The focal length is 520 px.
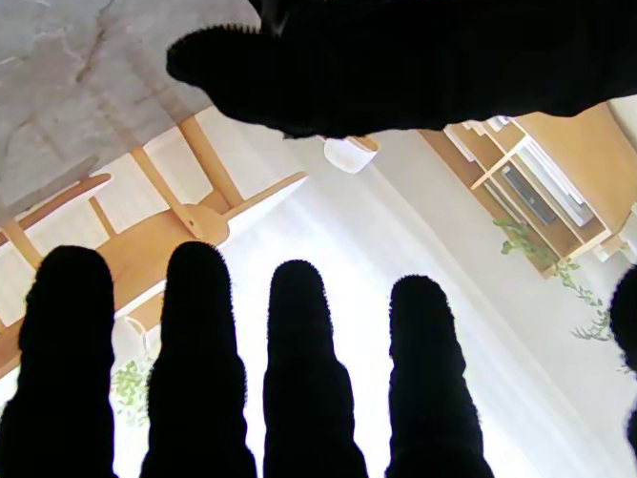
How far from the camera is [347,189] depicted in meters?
0.51

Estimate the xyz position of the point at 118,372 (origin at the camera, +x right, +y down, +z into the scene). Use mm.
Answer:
(-159, 106, 421)

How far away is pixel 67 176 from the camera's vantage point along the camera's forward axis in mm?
434

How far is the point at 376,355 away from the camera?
459 mm

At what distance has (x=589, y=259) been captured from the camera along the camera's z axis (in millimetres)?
534

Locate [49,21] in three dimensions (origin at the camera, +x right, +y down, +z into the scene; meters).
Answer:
(-0.122, -0.099, 0.233)

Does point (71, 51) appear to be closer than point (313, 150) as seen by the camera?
Yes

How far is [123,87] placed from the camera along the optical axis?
0.34m

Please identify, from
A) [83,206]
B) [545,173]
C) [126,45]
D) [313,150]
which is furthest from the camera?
[545,173]

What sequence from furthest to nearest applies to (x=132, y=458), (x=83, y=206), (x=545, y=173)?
1. (x=545, y=173)
2. (x=83, y=206)
3. (x=132, y=458)

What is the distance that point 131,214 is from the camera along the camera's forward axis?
18.19 inches

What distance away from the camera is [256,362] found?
44.0 cm

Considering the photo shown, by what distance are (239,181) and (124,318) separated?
0.16 meters

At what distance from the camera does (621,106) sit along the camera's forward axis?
25.56 inches

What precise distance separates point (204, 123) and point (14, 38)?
27.4cm

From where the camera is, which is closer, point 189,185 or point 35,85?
point 35,85

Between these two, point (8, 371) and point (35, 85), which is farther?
point (8, 371)

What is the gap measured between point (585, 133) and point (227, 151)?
414 millimetres

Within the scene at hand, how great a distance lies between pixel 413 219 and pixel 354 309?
10.9 centimetres

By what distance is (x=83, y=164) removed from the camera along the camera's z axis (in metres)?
0.43

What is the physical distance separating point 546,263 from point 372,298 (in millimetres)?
189

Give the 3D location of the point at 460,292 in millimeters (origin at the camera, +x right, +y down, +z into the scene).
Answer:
(133, 50, 492)

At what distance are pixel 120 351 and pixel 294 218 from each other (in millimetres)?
185
